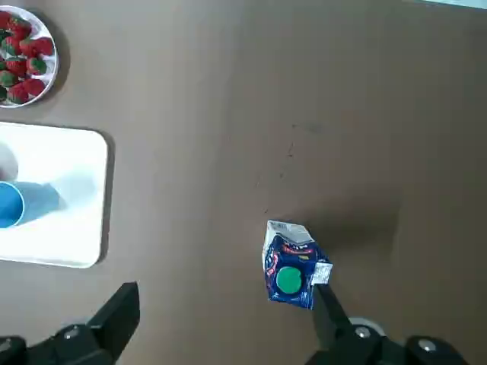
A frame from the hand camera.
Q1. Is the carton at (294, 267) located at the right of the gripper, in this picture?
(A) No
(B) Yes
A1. (B) Yes

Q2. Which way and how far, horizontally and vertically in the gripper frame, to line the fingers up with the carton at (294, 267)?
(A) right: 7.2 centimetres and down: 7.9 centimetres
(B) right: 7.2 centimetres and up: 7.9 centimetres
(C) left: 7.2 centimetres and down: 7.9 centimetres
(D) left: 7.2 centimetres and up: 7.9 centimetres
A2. (A) right: 7.2 centimetres and down: 7.9 centimetres

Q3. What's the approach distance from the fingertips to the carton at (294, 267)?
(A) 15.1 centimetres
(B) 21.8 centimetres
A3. (B) 21.8 centimetres

